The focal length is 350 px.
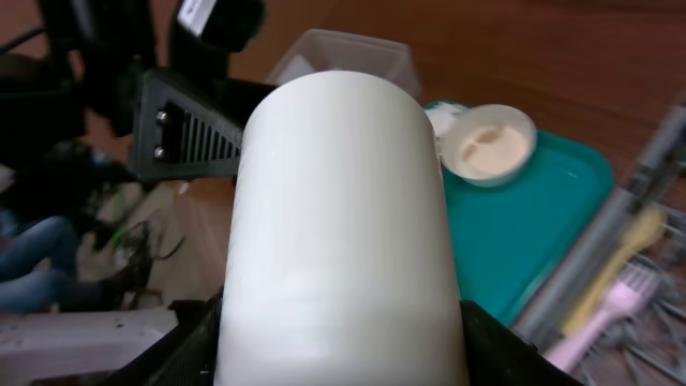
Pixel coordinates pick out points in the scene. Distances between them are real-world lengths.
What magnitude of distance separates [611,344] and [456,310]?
0.359 meters

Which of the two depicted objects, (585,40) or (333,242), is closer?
(333,242)

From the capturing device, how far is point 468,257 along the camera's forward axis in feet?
1.492

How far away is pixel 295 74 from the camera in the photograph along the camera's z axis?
796 millimetres

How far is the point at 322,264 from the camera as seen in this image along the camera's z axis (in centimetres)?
7.4

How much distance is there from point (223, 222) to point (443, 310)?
0.772 metres

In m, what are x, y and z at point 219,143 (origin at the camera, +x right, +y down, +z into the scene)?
(-0.065, -0.026, 0.189)

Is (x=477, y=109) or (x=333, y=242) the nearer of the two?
(x=333, y=242)

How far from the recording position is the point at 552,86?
0.507 metres

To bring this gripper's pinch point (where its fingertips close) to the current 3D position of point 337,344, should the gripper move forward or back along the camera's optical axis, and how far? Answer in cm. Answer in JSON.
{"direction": "back", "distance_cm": 2.8}

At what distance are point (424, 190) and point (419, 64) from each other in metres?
0.652

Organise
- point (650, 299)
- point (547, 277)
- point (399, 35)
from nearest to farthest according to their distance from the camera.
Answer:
1. point (650, 299)
2. point (547, 277)
3. point (399, 35)

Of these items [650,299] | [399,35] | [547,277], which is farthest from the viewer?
[399,35]

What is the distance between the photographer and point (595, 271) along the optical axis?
0.333 meters

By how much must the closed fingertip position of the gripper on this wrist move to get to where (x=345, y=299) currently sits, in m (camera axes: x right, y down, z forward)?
(0.001, -0.013, -0.024)

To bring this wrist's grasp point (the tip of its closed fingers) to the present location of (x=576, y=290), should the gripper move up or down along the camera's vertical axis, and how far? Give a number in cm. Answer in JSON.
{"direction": "down", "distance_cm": 5.8}

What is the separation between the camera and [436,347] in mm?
74

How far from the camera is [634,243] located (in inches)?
13.42

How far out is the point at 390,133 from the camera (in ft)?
0.305

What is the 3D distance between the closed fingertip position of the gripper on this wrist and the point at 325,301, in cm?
2.7

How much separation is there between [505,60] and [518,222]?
292mm

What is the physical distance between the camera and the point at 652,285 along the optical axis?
1.041ft

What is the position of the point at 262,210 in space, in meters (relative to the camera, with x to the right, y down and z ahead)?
(-0.019, 0.005, 0.086)

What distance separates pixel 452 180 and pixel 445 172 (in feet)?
0.068

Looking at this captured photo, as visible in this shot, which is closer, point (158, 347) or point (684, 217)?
point (158, 347)

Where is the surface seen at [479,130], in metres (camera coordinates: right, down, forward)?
(0.207, -0.090, 0.512)

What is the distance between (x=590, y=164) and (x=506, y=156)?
0.317 ft
